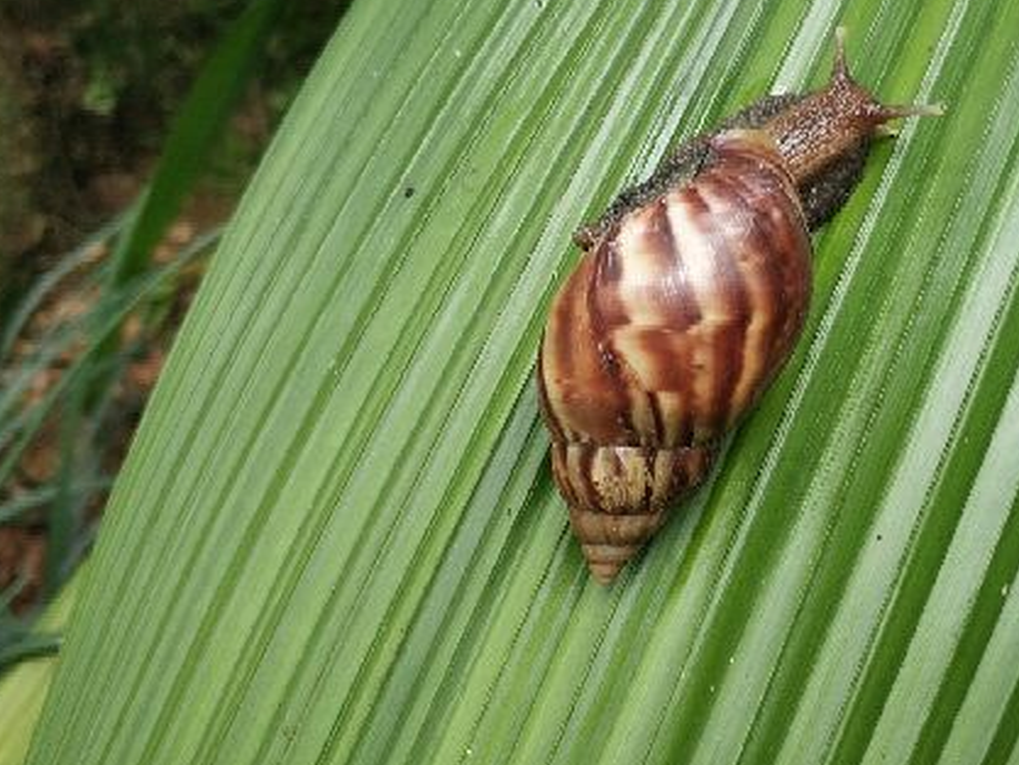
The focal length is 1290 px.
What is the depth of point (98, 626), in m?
0.181
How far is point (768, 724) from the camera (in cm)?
15.2
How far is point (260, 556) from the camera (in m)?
0.176
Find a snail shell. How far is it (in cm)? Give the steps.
Position in the image: (690, 306)
Edge pixels: (573, 531), (841, 52)
Size in pixels = sqrt((841 - 573)^2 + (531 - 52)^2) = 549 px
Actual size: about 7.2 cm
Depth = focal length * actual size / size in pixels = 1290 * 7.2 / 549 = 16.9 cm
